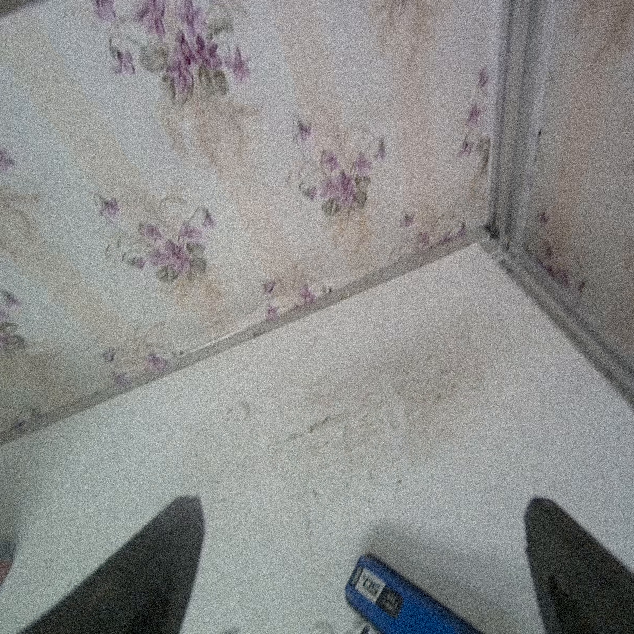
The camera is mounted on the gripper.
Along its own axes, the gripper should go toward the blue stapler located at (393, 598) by 3.0 cm to the right and 19.9 cm down.
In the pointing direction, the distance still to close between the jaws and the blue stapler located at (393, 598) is 8.3 cm.
